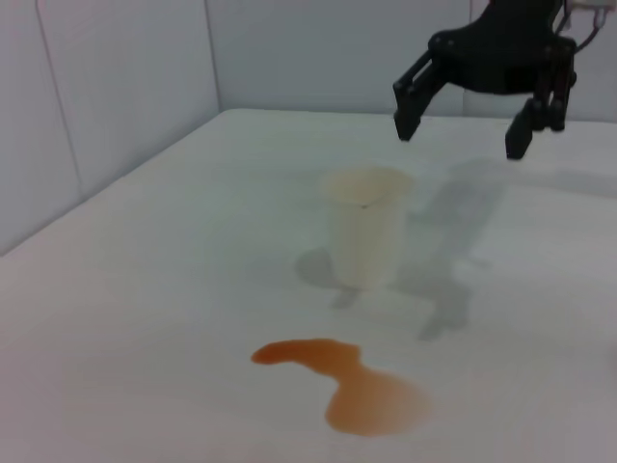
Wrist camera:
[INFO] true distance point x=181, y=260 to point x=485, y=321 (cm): 25.4
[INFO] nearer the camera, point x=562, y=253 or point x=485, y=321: point x=485, y=321
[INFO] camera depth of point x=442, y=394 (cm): 35.7
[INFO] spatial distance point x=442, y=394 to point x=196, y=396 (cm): 15.0
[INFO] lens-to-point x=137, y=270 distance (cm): 49.9
